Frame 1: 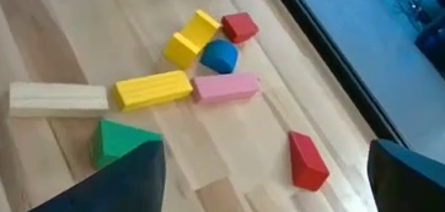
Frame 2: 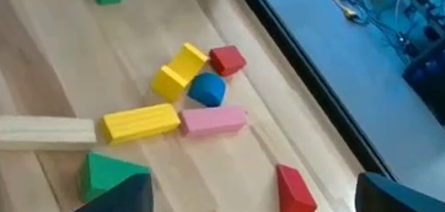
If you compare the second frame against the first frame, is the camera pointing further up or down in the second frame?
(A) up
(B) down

A

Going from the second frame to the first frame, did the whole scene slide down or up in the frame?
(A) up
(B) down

A

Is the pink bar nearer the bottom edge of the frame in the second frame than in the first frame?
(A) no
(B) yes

B

